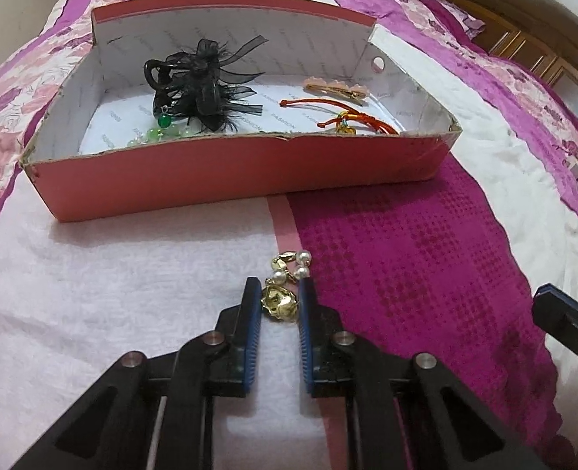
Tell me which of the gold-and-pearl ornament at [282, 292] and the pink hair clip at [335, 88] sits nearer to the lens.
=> the gold-and-pearl ornament
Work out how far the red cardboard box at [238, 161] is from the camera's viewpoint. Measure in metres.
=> 0.115m
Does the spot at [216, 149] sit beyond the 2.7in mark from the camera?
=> yes
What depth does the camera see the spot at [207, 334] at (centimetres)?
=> 7.9cm
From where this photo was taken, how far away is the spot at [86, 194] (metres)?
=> 0.101m
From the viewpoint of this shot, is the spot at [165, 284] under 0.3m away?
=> yes
